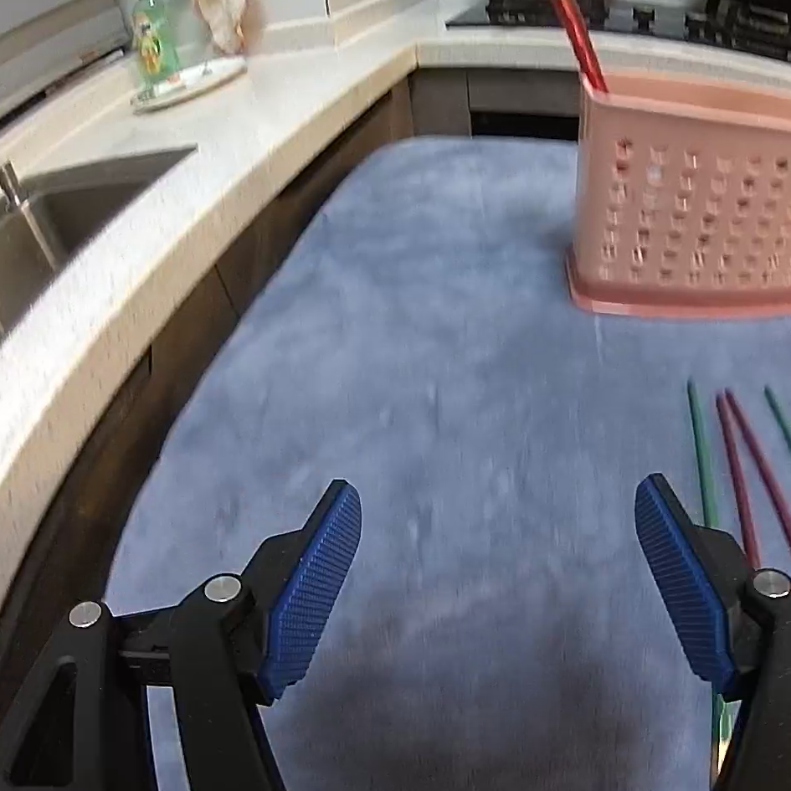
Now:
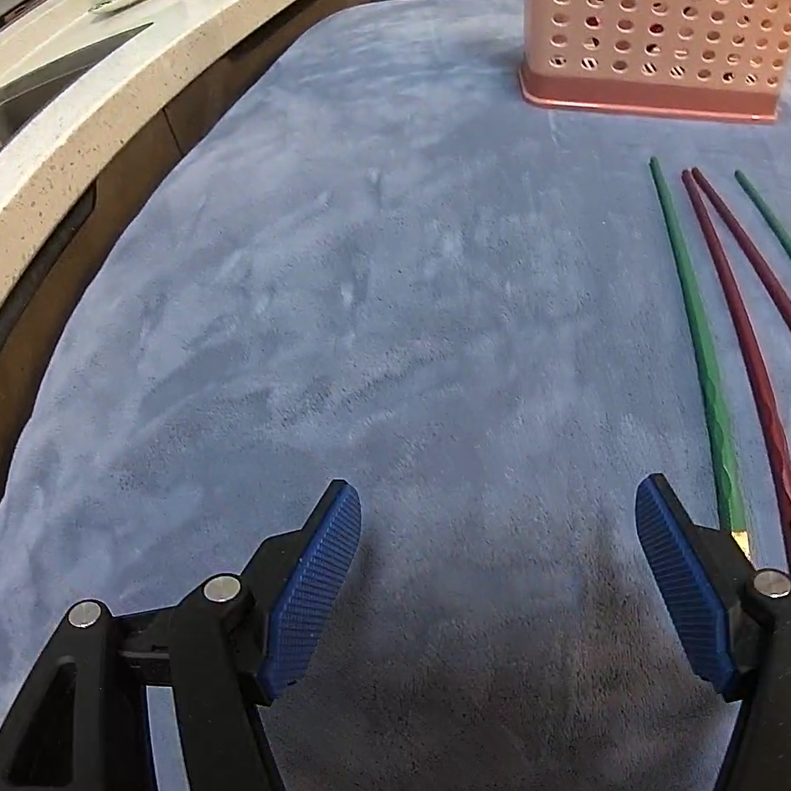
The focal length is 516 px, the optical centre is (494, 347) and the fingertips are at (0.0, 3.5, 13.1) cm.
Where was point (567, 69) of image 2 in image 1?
[615, 278]
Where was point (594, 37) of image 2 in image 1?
[644, 248]
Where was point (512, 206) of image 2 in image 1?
[560, 443]
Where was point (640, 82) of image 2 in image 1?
[684, 289]
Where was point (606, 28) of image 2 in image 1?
[656, 240]
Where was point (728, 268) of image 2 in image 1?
[747, 502]
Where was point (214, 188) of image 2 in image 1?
[274, 382]
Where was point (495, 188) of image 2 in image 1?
[544, 420]
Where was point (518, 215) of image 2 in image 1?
[565, 455]
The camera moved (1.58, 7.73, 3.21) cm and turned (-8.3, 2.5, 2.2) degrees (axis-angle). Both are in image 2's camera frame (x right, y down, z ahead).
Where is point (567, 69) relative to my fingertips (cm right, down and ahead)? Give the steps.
Match in image 1: (615, 278)
Lens distortion: too large to triangulate
Depth by eye ~ 28.1 cm
Right of the camera ~ 4.4 cm
Down from the camera ~ -17.0 cm
From the fingertips = (right, down, depth) - fingertips = (4.4, -17.0, 28.1) - (0.0, 3.5, 13.1) = (4.4, -20.5, 15.0) cm
Would closing now pinch that exact spot? no
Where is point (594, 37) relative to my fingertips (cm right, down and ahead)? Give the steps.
Match in image 1: (644, 248)
Lens distortion: too large to triangulate
Depth by eye ~ 26.1 cm
Right of the camera ~ 5.9 cm
Down from the camera ~ -18.3 cm
From the fingertips = (right, down, depth) - fingertips = (5.9, -18.3, 26.1) - (0.0, 3.5, 13.1) = (5.9, -21.8, 13.0) cm
Would closing now pinch that exact spot? no
